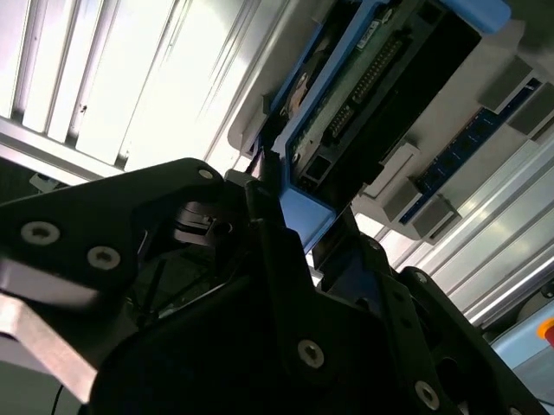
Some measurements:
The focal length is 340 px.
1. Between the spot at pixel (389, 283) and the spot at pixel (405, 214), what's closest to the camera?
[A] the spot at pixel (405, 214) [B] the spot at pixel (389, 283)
B
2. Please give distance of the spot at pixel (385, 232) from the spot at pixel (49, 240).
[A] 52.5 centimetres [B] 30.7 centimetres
B
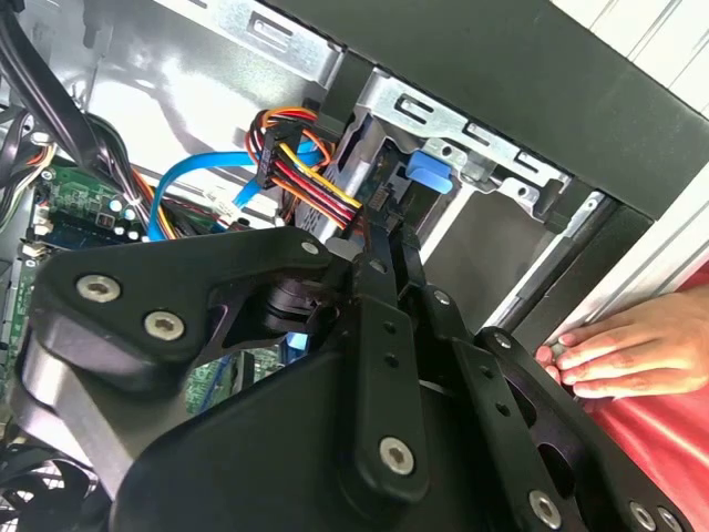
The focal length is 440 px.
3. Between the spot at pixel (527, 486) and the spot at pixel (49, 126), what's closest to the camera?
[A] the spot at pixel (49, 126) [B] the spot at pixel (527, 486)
B
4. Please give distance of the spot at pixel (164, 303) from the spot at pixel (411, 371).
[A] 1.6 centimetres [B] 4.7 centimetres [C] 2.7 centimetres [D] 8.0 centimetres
B
